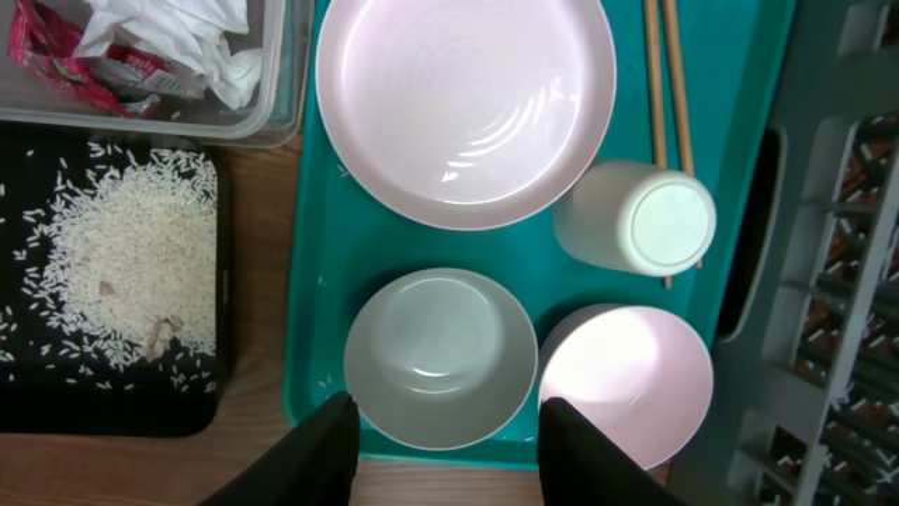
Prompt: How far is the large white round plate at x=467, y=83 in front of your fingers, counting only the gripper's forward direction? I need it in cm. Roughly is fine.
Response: about 25 cm

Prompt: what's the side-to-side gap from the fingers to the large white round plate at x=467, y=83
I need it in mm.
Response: 10 mm to the right

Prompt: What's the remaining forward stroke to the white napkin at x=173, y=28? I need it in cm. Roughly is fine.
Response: about 19 cm

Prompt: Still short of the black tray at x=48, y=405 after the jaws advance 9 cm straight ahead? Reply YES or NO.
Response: YES

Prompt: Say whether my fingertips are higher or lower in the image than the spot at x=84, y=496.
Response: higher

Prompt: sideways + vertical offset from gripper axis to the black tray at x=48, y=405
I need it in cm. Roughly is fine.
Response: 27 cm to the left; 16 cm down

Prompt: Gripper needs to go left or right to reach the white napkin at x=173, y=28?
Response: left

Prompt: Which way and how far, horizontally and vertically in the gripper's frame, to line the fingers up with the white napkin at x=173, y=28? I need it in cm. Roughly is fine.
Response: 14 cm to the left; 7 cm up

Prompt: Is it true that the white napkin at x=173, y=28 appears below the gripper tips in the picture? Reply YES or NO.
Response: NO

